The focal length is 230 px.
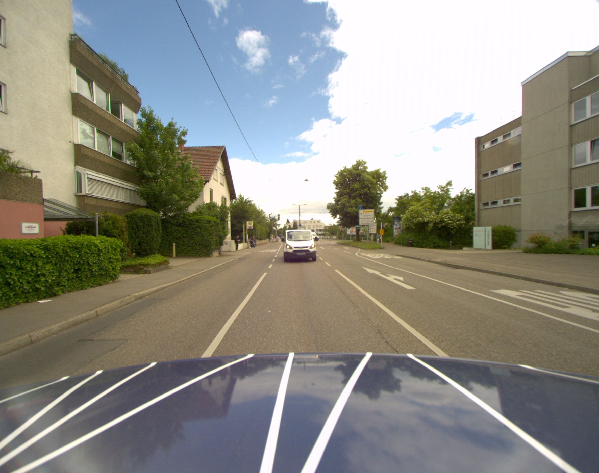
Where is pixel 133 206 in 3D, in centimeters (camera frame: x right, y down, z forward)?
(-1168, -209, 1573)

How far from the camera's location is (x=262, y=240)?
44.3 meters

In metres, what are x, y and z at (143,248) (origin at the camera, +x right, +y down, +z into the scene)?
(-7.10, 0.53, 10.18)

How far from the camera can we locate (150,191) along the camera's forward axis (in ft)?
49.3

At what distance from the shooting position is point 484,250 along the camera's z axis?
19063mm

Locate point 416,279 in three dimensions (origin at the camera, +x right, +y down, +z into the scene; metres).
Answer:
(4.85, 1.78, 9.75)

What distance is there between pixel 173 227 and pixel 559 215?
29989 mm

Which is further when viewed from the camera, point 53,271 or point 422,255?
point 422,255

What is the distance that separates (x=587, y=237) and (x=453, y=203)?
11.3 metres

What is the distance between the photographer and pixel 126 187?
14824mm

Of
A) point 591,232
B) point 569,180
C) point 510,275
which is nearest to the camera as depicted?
point 510,275

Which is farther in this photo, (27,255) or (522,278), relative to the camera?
(522,278)

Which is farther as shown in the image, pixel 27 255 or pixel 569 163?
pixel 569 163

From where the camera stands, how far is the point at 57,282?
5864mm

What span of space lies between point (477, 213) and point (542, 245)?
507 inches

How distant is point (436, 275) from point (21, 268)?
13958 millimetres

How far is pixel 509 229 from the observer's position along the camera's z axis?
62.8 ft

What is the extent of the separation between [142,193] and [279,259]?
10105mm

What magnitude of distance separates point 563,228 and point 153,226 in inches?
1121

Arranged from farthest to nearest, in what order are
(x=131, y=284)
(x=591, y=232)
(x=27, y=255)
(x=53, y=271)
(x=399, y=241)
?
(x=399, y=241), (x=591, y=232), (x=131, y=284), (x=53, y=271), (x=27, y=255)

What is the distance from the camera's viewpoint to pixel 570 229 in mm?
18234

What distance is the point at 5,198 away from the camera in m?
7.01

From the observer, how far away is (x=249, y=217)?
3563 centimetres
